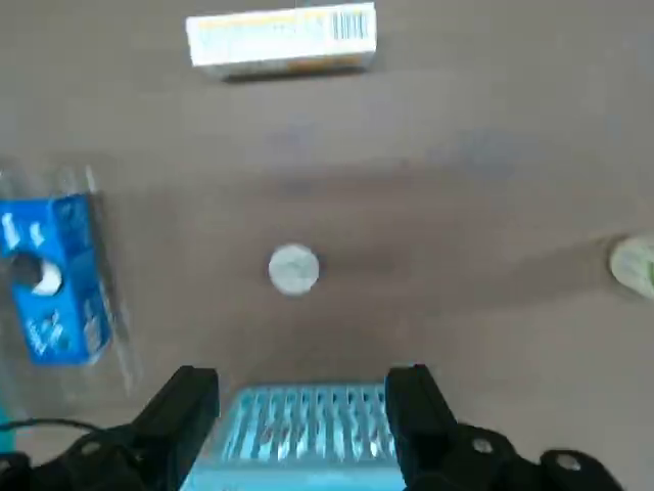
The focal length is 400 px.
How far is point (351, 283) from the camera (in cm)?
49.1
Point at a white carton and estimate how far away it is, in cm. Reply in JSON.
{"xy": [281, 38], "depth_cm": 32.7}
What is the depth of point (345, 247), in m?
0.48
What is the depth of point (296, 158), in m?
0.45
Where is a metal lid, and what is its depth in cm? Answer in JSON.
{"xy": [293, 269], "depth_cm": 47.5}
